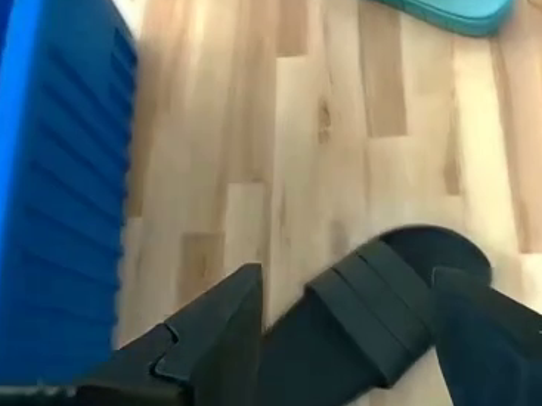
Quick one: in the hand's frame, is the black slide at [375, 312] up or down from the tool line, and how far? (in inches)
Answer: down 5.6 in
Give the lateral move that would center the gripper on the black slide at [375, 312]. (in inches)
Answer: right 1.4 in
